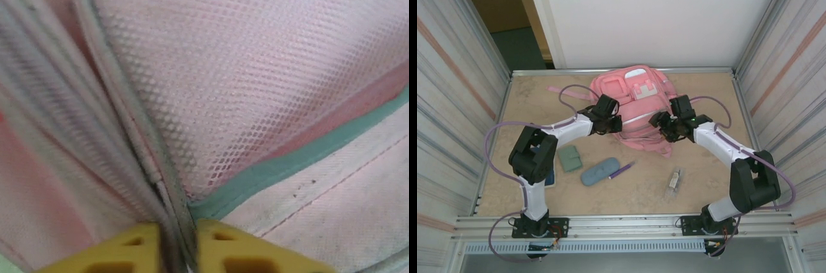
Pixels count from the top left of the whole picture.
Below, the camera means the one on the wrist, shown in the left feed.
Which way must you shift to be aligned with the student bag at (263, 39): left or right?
Pretty sure it's right.
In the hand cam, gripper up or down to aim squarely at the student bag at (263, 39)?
Shift up, then it points at the student bag at (263, 39).
